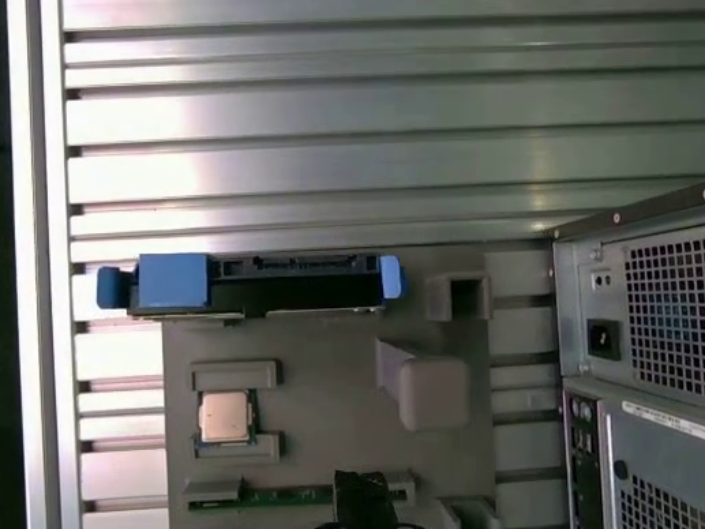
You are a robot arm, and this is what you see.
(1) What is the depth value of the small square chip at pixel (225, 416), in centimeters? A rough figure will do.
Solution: about 34 centimeters
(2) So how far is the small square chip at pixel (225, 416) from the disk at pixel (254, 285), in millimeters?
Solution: about 162 millimeters
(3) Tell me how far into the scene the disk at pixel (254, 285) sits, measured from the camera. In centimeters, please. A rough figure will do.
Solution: about 21 centimeters
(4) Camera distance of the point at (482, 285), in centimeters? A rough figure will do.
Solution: about 33 centimeters
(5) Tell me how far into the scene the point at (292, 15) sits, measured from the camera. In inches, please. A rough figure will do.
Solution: about 15 inches
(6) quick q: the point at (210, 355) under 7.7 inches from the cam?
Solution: no
